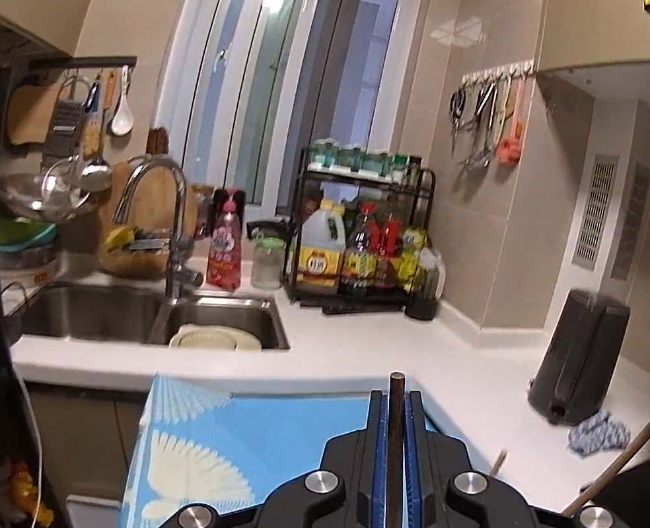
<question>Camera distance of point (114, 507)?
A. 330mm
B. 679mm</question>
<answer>B</answer>
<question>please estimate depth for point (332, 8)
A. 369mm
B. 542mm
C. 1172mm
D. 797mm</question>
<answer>C</answer>
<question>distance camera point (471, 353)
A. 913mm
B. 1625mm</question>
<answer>A</answer>
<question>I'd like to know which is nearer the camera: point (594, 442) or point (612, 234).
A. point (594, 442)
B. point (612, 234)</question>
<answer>A</answer>
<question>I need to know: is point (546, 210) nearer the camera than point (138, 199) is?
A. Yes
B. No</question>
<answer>A</answer>
